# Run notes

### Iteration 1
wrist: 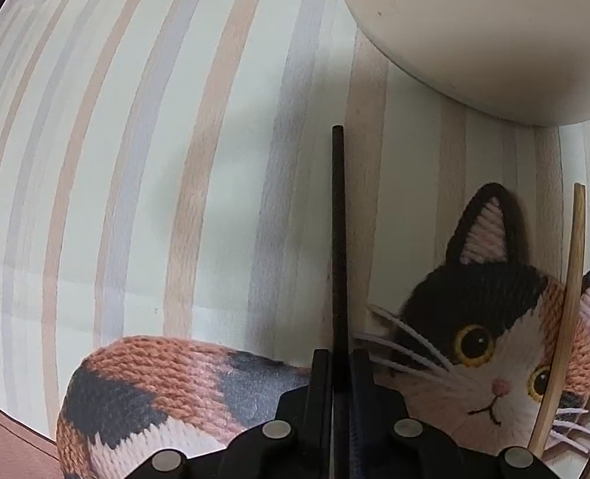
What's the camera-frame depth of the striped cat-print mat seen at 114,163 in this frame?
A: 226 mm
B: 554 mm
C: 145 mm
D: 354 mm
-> C
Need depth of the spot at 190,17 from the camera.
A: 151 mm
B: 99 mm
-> A
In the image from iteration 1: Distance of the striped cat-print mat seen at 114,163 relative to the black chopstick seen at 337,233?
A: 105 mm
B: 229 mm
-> A

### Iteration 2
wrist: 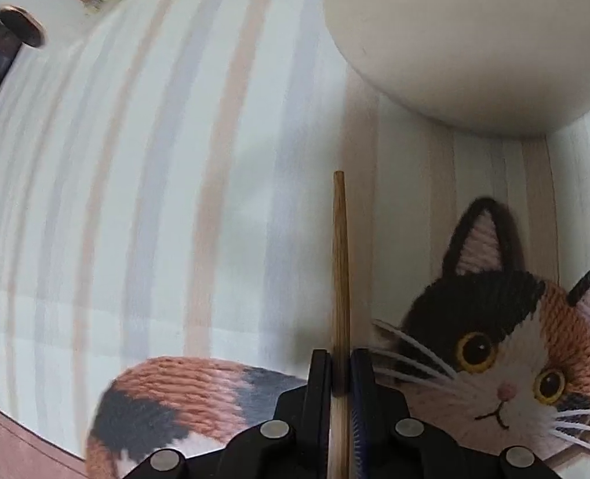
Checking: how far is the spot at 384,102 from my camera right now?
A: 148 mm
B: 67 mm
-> A
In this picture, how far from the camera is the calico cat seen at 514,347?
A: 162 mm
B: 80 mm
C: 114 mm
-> C
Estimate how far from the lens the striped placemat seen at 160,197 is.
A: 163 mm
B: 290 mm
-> A
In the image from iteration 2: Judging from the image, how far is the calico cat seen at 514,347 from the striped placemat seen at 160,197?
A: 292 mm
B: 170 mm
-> B
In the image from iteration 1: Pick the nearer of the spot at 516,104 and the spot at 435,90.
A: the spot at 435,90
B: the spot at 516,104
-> B

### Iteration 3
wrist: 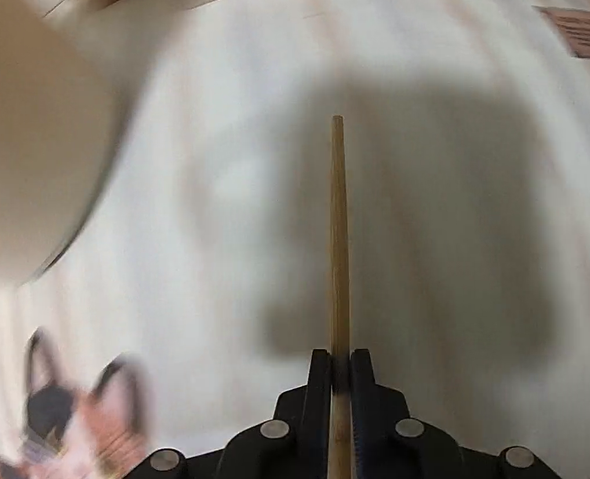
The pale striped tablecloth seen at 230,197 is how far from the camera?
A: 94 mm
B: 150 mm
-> B
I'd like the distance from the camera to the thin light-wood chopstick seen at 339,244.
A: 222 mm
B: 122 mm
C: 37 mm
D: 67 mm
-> B
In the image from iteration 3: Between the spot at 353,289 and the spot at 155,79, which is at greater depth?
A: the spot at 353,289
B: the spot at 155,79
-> B

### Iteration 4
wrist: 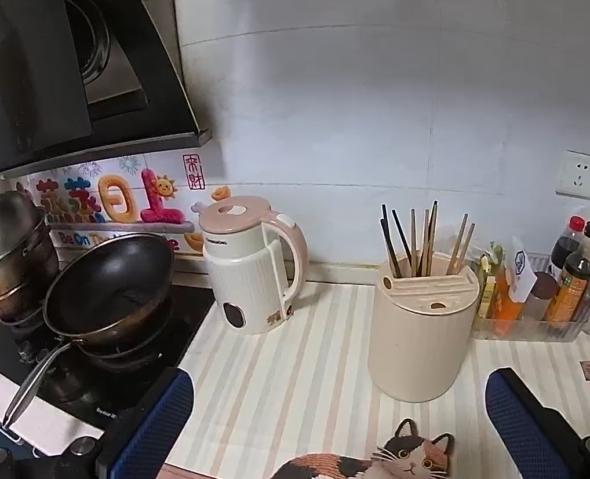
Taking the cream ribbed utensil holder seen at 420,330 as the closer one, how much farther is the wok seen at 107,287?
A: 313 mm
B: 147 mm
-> A
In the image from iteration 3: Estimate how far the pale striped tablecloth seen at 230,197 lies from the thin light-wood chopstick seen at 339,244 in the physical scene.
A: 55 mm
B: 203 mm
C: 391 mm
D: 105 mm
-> A
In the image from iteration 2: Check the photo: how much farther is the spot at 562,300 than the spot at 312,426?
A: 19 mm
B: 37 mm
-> B
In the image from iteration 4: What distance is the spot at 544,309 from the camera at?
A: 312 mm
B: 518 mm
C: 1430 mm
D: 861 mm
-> B
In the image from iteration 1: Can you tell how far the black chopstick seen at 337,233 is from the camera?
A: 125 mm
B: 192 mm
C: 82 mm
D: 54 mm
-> A
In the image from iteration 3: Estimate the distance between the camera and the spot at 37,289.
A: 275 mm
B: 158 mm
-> B
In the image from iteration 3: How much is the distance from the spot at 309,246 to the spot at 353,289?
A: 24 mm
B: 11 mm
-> A
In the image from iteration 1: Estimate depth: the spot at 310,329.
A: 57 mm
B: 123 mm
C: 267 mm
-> B
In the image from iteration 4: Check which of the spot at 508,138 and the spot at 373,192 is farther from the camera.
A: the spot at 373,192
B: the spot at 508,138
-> A
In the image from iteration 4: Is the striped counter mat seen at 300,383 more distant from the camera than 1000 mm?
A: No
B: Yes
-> A
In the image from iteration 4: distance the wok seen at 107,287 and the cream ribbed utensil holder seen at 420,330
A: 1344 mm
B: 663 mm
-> B
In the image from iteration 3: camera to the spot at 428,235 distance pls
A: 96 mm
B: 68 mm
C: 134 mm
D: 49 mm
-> C
